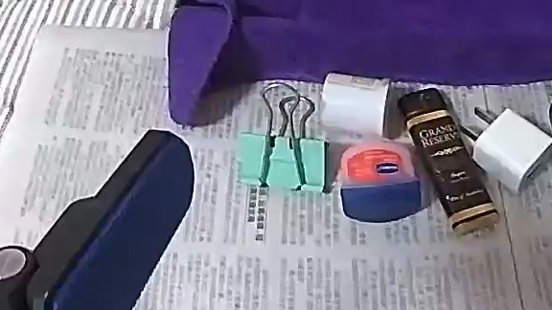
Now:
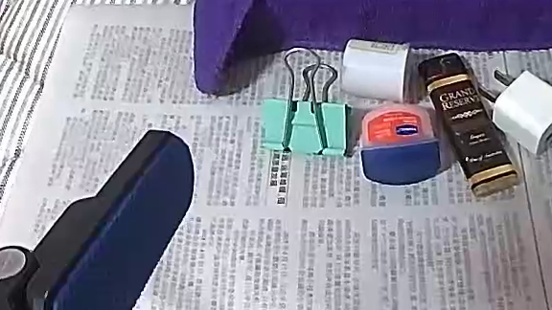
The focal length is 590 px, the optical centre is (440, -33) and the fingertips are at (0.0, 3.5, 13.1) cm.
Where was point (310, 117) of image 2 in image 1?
[288, 152]
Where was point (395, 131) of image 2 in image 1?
[375, 169]
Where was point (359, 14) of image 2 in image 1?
[339, 46]
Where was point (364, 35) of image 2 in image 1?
[343, 69]
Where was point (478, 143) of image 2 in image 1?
[459, 181]
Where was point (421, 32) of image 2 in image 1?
[401, 65]
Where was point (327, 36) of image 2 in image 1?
[305, 69]
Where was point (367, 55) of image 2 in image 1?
[346, 90]
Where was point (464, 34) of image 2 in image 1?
[444, 68]
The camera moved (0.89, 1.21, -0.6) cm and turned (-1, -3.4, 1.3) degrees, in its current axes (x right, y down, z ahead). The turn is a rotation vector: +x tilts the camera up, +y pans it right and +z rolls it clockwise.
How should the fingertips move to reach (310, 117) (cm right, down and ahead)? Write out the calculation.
Same point in image 1: (288, 152)
Lens distortion: too large to triangulate
Depth ≈ 27.1 cm
Right of the camera ≈ -6.2 cm
Down from the camera ≈ 7.2 cm
Offset = (right, down, depth) - fingertips = (-6.2, 7.2, 27.1) - (0.0, 3.5, 13.1) = (-6.2, 3.7, 14.0) cm
Would closing now pinch that exact spot? no
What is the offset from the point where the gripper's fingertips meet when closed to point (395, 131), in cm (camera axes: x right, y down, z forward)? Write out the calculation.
Same point in image 1: (375, 169)
Lens distortion: too large to triangulate
Depth ≈ 26.3 cm
Right of the camera ≈ -2.1 cm
Down from the camera ≈ 7.6 cm
Offset = (right, down, depth) - fingertips = (-2.1, 7.6, 26.3) - (0.0, 3.5, 13.1) = (-2.1, 4.1, 13.2) cm
Would closing now pinch that exact spot? no
